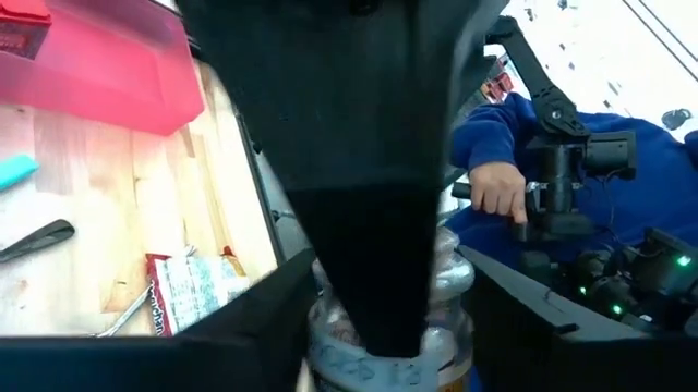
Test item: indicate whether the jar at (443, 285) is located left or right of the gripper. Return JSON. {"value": "right"}
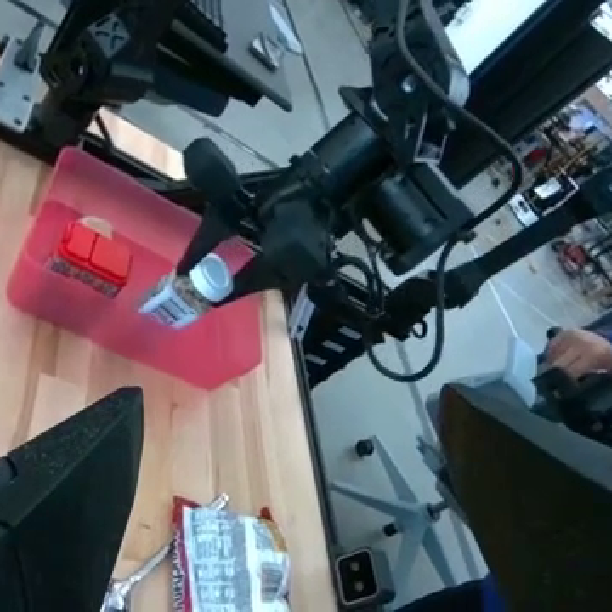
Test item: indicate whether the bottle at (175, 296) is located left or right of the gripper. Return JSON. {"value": "left"}
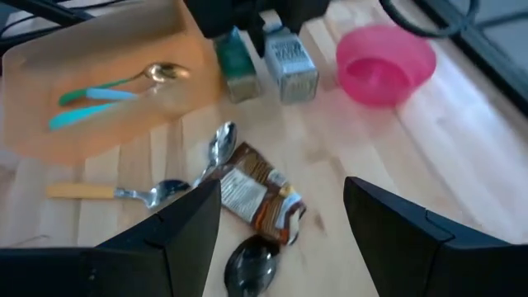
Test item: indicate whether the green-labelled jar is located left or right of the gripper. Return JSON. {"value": "left"}
